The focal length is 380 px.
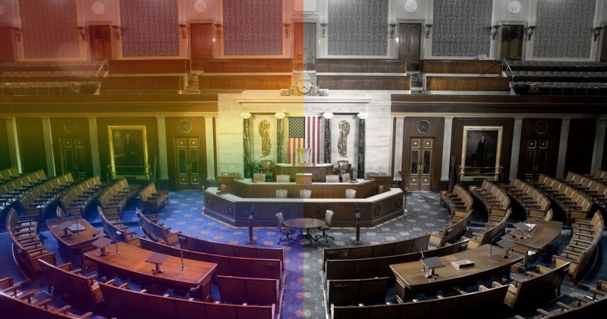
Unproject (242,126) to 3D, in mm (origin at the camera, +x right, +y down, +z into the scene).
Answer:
(-2431, -1299, 15219)

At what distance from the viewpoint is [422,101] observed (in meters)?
14.8

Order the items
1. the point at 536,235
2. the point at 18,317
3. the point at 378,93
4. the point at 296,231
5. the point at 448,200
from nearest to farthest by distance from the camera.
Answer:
the point at 18,317 → the point at 536,235 → the point at 296,231 → the point at 448,200 → the point at 378,93

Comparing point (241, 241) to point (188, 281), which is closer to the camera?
point (188, 281)

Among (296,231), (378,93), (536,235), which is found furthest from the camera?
(378,93)

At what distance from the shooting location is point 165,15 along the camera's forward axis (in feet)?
55.3

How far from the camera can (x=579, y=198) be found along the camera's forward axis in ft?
35.6

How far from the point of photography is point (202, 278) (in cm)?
620

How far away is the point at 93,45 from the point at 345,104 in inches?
456

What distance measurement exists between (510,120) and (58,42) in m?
19.7

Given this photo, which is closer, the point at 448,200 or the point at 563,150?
the point at 448,200

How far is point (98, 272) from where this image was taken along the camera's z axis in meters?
7.23

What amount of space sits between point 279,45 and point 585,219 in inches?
504

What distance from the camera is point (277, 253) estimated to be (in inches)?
294

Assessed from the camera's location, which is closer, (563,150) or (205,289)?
(205,289)

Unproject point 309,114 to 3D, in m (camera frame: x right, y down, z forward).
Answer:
(0.23, -1.77, 15.06)

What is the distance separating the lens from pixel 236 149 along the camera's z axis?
50.7 ft

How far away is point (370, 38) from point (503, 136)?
22.8 ft

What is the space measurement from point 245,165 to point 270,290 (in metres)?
9.46

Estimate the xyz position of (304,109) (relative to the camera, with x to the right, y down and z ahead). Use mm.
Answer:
(45, -1981, 15055)

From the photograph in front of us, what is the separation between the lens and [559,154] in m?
15.3

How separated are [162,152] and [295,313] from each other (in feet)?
36.8

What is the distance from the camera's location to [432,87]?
15.0 m
